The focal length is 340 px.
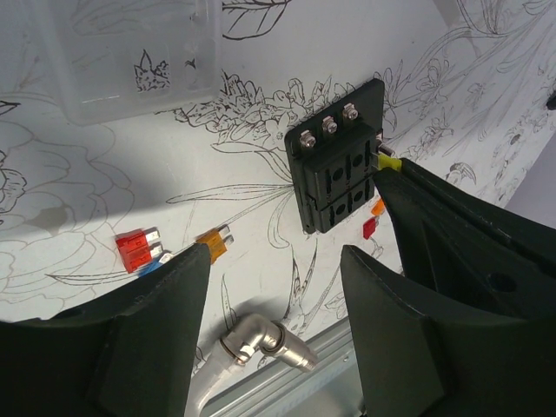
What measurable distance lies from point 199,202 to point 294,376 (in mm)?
312

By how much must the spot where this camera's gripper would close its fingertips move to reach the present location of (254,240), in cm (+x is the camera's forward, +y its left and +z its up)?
(6.1, 0.9, -0.1)

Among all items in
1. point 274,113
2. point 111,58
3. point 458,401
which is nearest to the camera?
point 458,401

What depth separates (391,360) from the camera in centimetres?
8.4

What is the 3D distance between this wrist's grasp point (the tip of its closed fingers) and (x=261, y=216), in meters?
0.054

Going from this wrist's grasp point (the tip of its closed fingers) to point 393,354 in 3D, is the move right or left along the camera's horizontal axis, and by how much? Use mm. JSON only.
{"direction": "right", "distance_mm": 34}

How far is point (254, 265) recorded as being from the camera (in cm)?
22.6

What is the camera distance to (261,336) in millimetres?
242

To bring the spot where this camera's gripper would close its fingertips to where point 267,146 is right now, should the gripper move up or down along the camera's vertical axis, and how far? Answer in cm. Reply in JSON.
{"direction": "up", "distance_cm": 5.0}

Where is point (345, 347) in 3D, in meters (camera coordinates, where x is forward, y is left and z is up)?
(0.456, -0.090, -0.186)

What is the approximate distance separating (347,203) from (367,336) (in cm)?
11.9

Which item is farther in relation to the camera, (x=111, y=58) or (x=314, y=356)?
(x=314, y=356)

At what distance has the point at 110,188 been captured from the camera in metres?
0.135

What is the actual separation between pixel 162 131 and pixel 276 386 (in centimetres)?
34.1

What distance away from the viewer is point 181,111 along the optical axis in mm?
135

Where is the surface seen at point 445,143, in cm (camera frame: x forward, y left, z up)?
(30.2, -14.9, 5.9)

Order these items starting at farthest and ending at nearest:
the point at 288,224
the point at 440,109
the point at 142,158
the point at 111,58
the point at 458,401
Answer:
1. the point at 440,109
2. the point at 288,224
3. the point at 142,158
4. the point at 111,58
5. the point at 458,401

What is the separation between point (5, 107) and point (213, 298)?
0.498 ft

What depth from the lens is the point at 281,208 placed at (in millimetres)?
210

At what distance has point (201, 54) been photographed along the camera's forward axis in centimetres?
12.8

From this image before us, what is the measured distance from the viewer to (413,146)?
26.9 cm

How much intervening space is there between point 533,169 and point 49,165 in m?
0.719

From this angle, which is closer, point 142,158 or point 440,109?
point 142,158

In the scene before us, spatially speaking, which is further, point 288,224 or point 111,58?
point 288,224

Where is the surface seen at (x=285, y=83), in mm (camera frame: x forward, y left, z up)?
(159, -3, 59)

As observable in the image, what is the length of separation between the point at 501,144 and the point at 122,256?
0.427 metres

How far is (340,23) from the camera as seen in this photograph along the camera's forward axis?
6.23 inches
